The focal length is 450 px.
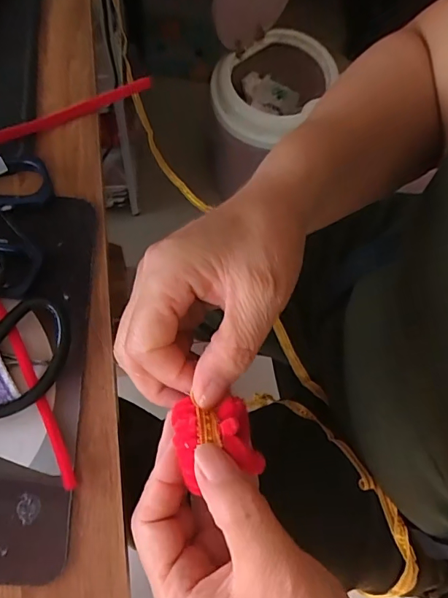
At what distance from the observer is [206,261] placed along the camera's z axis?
19.4 cm

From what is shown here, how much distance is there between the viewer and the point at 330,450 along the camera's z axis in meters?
0.402

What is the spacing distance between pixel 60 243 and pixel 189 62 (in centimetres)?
106.6

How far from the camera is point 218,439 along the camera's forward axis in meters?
0.187

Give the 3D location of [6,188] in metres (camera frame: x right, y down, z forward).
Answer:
(-0.154, -0.077, 0.310)

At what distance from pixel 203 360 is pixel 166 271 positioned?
42 millimetres

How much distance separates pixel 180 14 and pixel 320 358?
965 mm

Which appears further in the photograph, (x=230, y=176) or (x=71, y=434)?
(x=230, y=176)

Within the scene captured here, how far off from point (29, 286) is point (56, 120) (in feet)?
0.440

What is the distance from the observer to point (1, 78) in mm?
341

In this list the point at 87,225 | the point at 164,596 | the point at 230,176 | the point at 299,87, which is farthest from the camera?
the point at 230,176

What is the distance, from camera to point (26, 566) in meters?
0.225

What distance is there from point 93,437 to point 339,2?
127.5cm

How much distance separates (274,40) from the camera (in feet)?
3.133

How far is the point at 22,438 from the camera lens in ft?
0.821

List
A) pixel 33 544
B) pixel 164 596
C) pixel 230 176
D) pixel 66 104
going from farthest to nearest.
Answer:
pixel 230 176
pixel 66 104
pixel 33 544
pixel 164 596

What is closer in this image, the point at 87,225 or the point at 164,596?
the point at 164,596

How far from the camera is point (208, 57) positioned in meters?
1.239

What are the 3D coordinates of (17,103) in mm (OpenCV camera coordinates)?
(-162, -148, 349)

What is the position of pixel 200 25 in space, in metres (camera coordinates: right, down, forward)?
(-0.069, -0.638, 1.162)

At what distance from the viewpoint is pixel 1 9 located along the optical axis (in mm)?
340

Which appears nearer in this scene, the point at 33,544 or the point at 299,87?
the point at 33,544

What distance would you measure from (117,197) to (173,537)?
0.967 meters
